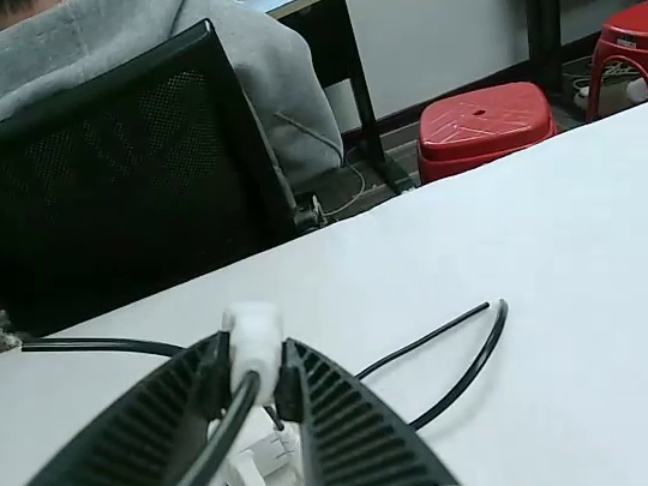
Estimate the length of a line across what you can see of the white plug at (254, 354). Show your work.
Physical span ≈ 1.2 cm
Endpoints: (229, 354), (281, 354)
Apparent span = 281 - 229 = 52 px
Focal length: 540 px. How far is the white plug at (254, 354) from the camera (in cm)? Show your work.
Distance from the camera = focal length * physical span / apparent span = 540 * 1.2 / 52 = 12.5 cm
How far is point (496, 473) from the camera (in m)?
0.258
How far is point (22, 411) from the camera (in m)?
0.438
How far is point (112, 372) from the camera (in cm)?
43.1
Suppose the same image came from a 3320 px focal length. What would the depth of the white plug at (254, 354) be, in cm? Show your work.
Distance from the camera = focal length * physical span / apparent span = 3320 * 1.2 / 52 = 76.6 cm
